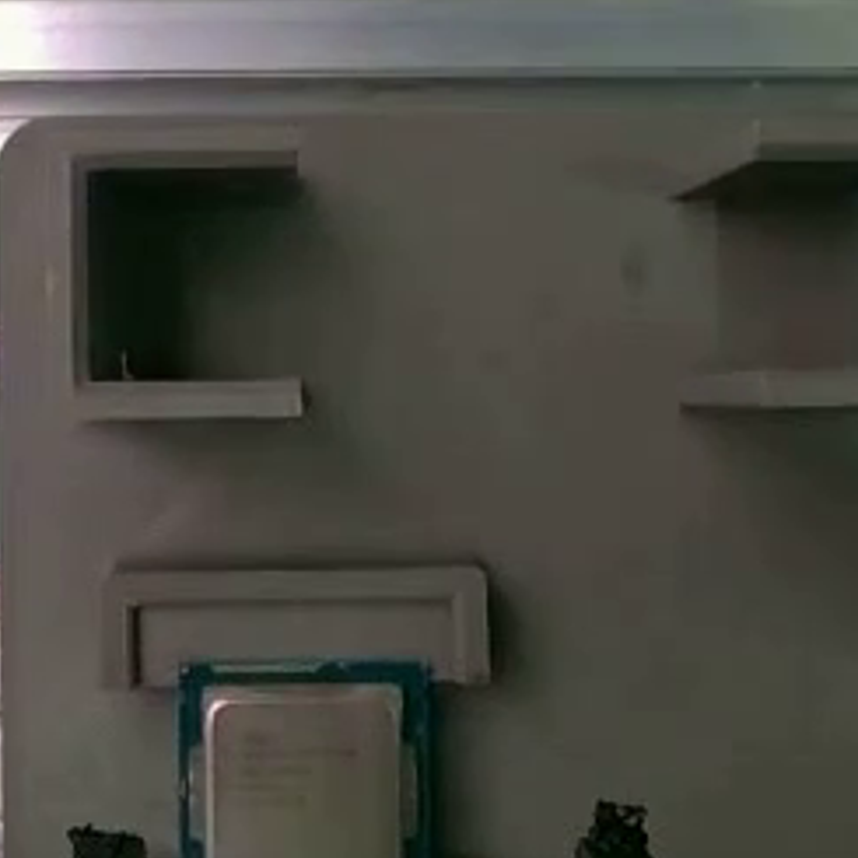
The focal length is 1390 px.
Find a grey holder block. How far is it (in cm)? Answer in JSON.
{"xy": [169, 618], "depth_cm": 21.0}
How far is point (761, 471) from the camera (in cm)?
22.1
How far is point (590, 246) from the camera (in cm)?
22.2
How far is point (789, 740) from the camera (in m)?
0.220
